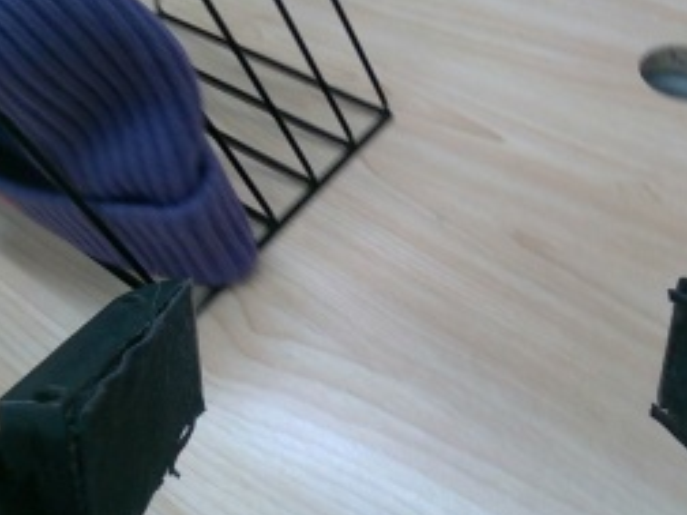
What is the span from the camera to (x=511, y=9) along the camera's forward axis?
0.373 m

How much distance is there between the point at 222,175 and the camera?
0.237 meters

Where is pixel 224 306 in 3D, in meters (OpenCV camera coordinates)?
(-0.052, 0.022, 0.268)

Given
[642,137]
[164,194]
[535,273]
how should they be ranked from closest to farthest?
[164,194], [535,273], [642,137]

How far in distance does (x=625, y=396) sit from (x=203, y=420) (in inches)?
6.58

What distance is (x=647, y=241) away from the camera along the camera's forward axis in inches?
10.35

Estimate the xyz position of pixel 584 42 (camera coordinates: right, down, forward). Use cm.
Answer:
(14.5, -12.9, 34.8)

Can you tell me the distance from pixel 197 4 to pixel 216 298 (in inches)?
9.40

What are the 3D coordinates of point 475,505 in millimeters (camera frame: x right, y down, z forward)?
(48, 89, 208)

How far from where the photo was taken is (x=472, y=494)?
8.28 inches

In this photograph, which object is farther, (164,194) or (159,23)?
(164,194)

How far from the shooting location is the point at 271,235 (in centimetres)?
28.6

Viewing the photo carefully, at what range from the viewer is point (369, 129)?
12.57 inches

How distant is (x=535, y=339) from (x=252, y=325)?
0.121 metres

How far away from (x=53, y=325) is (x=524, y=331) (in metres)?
0.207

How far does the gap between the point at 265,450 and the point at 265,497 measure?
0.017 m

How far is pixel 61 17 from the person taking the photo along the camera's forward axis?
0.182 meters

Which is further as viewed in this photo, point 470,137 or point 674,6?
point 674,6

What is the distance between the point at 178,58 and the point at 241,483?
0.503ft

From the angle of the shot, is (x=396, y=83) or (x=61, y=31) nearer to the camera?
(x=61, y=31)

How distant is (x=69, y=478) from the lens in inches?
2.50

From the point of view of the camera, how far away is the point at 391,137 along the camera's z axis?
318 mm

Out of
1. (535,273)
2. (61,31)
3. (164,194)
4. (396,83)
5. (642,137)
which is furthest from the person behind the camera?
(396,83)
